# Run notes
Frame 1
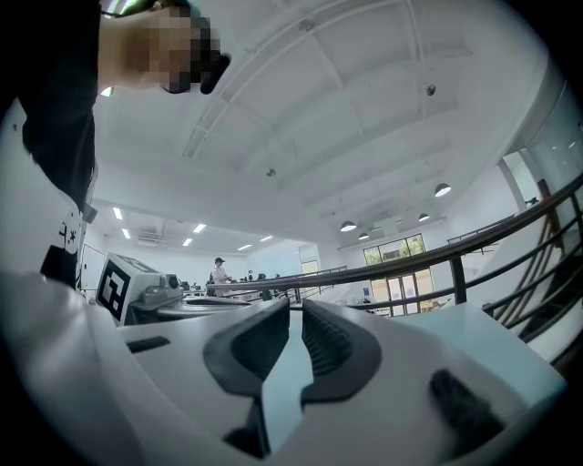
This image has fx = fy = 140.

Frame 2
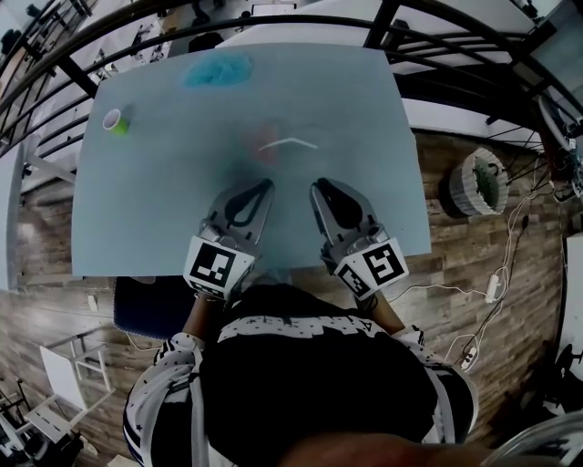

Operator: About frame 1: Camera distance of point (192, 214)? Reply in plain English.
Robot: The camera is 8.0 feet from point (192, 214).
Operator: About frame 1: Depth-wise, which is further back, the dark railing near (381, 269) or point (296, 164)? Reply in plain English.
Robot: The more distant is point (296, 164).
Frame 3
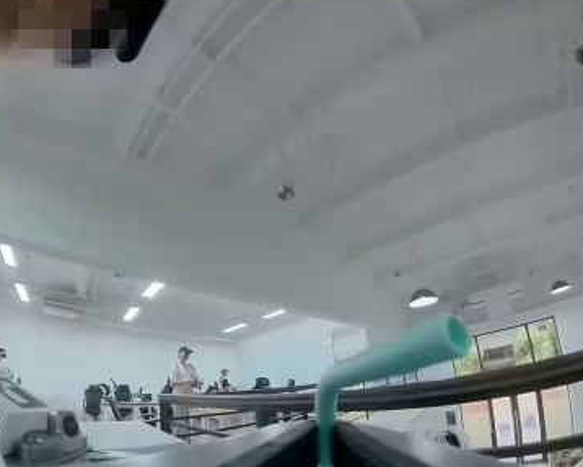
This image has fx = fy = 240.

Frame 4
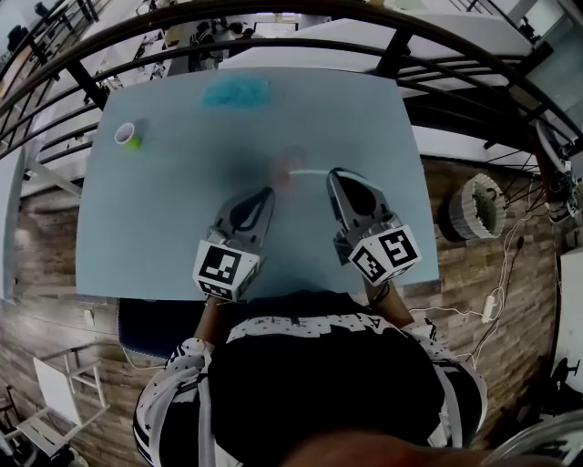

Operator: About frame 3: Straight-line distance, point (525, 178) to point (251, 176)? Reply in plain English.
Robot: Around 15.0 feet.
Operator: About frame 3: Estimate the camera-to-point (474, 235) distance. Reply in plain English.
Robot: The camera is 15.1 feet from point (474, 235).
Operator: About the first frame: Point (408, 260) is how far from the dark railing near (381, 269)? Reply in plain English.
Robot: Best guess: 0.5 feet.
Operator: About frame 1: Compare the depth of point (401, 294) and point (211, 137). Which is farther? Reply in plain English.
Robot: Point (401, 294) sits farther back.
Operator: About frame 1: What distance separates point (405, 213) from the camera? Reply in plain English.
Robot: 18.7 feet from the camera.
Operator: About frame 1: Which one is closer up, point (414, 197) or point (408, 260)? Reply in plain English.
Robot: Should be point (408, 260).
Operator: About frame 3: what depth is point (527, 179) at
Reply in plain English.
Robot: Maybe 11.0 feet.
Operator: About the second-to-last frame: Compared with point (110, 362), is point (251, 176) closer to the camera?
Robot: yes
